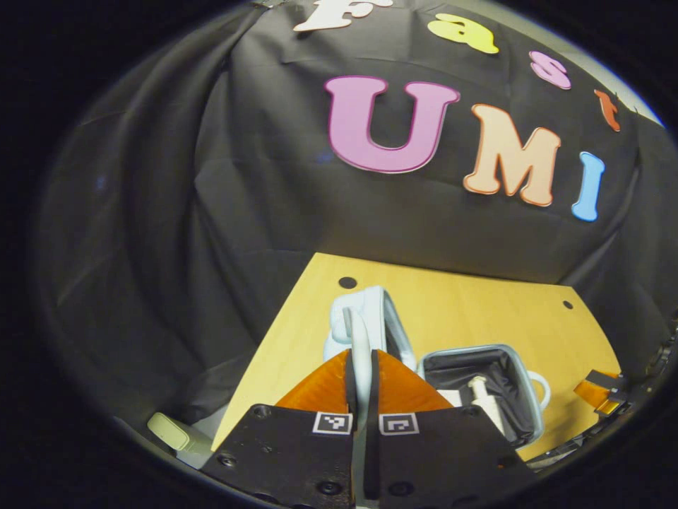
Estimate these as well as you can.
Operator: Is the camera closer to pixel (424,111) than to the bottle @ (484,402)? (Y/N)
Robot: N
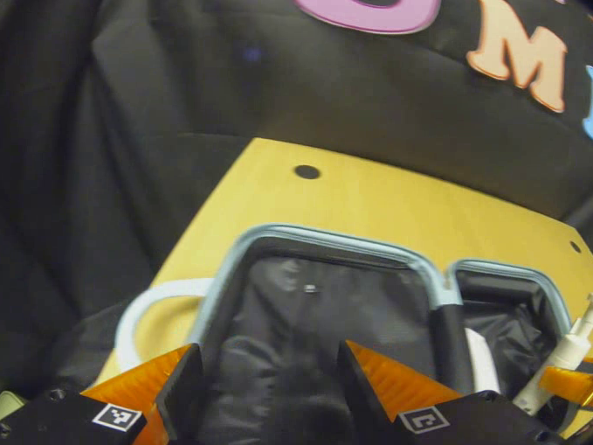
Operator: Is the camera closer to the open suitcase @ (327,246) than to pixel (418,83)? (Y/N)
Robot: Y
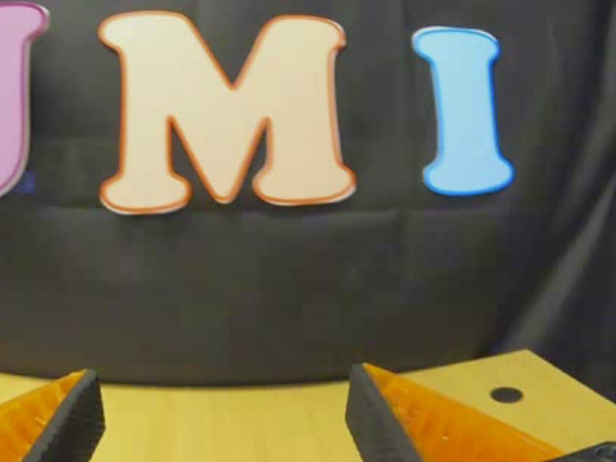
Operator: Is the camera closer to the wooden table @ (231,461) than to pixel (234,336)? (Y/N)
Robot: Y
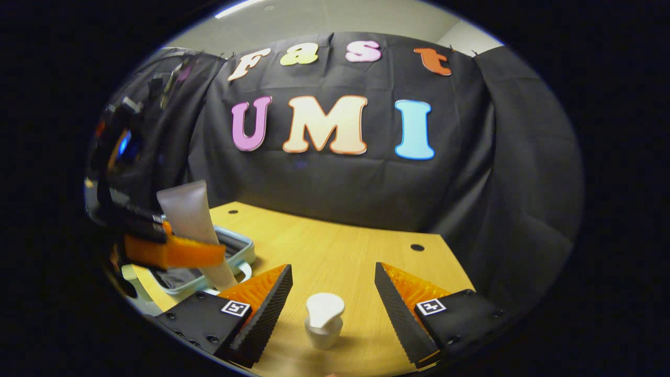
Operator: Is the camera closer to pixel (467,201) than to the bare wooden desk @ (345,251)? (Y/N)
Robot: N
